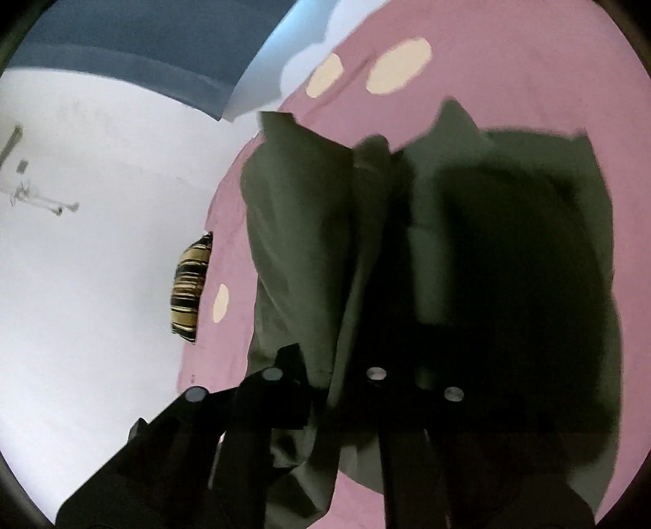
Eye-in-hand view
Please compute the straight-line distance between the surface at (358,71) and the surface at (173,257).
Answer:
Around 117 cm.
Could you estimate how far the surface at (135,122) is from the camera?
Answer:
Around 72 cm.
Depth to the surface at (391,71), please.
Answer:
Around 22 cm.
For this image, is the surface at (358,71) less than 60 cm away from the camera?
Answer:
Yes.
